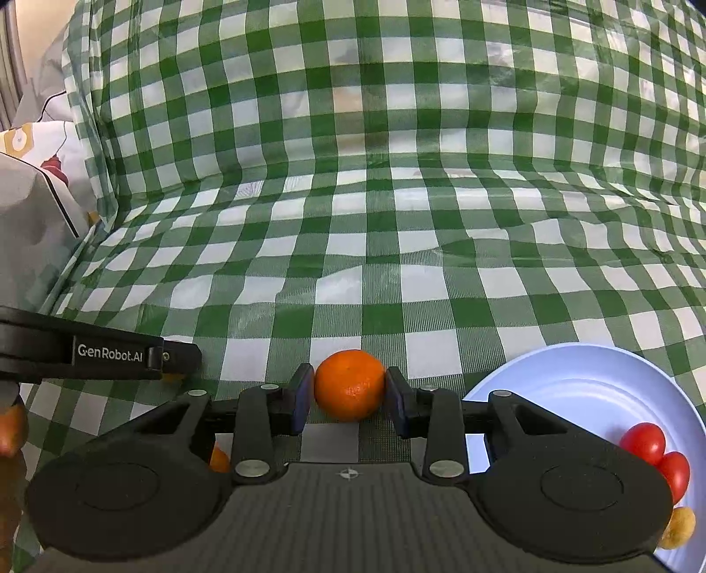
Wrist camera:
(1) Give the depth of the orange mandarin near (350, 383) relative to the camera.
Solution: ~0.135m.
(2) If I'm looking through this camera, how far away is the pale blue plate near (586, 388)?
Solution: ~0.157m.
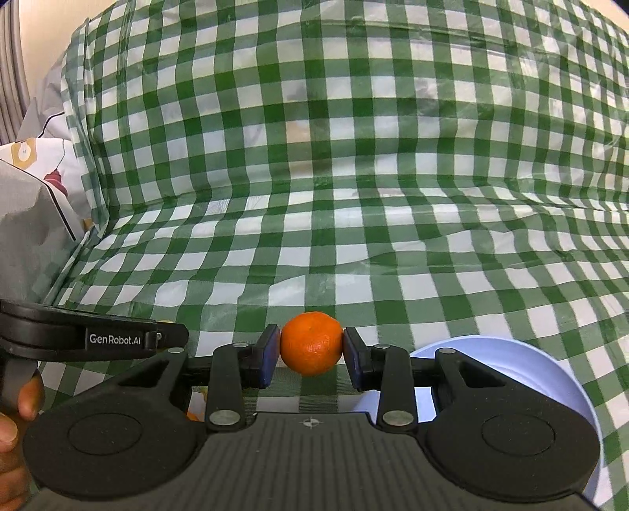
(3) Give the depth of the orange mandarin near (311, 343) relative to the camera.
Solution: ~0.134m.
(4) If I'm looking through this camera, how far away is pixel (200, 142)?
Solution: ~0.383m.
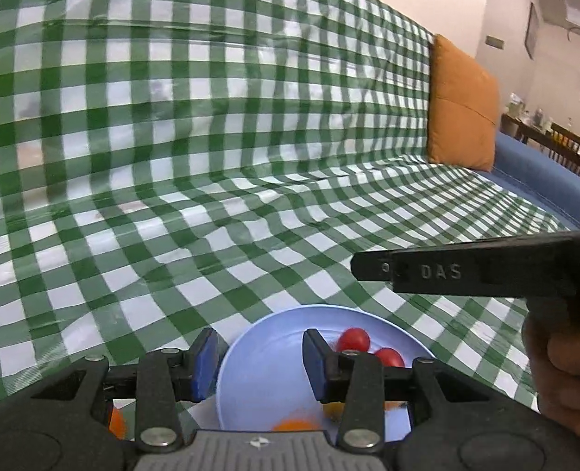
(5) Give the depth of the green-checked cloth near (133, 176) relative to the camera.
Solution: ~0.424m.
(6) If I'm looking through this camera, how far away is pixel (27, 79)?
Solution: ~0.270m.
